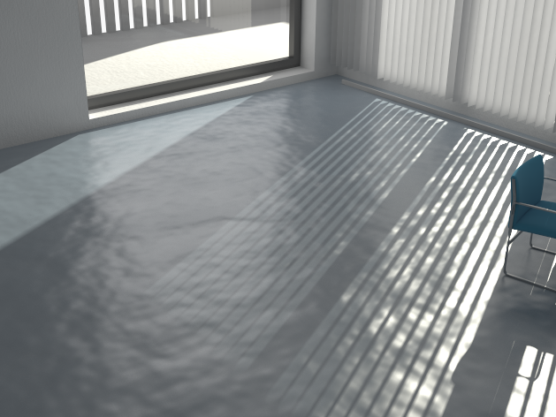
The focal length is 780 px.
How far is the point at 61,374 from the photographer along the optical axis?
427 centimetres

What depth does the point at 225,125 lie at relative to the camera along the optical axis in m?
8.05

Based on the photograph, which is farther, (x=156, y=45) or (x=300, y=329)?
(x=156, y=45)

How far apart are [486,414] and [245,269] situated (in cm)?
196

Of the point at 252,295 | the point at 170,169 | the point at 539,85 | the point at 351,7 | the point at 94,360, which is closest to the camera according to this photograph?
the point at 94,360

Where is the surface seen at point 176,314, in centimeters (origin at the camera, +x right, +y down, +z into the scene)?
(-63, 66, 482)

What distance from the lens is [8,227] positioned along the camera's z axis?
589 centimetres

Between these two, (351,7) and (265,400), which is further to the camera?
(351,7)

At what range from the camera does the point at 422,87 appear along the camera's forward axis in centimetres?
865

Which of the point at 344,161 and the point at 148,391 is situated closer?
the point at 148,391

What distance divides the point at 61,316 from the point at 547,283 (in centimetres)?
315

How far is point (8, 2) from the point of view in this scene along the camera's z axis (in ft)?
22.9

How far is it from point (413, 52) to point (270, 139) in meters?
2.01

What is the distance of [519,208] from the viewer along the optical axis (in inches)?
202

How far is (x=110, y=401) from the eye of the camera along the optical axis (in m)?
4.07

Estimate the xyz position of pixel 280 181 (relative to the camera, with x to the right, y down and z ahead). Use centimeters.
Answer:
(2, -23, 673)

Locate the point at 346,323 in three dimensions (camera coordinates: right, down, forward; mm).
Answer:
(412, 699, 4755)

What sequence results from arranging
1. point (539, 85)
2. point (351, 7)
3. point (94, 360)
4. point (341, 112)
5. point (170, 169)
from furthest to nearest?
point (351, 7)
point (341, 112)
point (539, 85)
point (170, 169)
point (94, 360)

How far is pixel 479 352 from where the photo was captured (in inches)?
178

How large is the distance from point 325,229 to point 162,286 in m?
1.41

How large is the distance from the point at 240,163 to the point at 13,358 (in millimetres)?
3188

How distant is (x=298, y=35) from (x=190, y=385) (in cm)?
620

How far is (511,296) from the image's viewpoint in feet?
16.6
